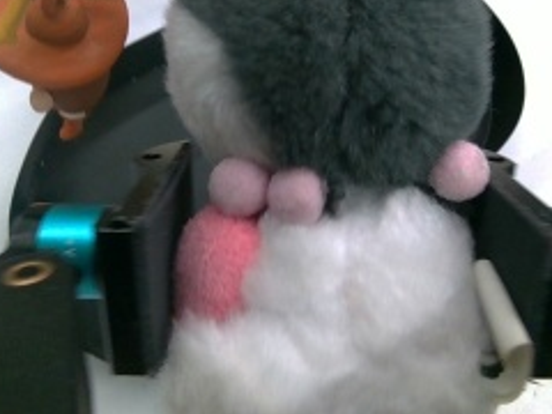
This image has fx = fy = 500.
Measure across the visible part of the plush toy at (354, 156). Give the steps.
Real size: about 4.6 cm
Opposite edges: (210, 156), (484, 156)
Apparent size = 484 - 210 = 274 px
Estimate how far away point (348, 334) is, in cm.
7.5
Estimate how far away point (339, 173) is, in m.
0.078
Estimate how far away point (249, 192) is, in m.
0.081
